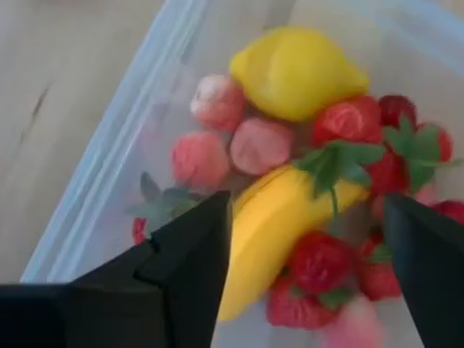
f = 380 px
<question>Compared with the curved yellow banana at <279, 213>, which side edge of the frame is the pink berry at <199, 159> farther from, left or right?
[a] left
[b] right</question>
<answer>[b]</answer>
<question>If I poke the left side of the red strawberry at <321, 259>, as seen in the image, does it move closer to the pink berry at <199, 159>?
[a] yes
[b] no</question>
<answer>[b]</answer>
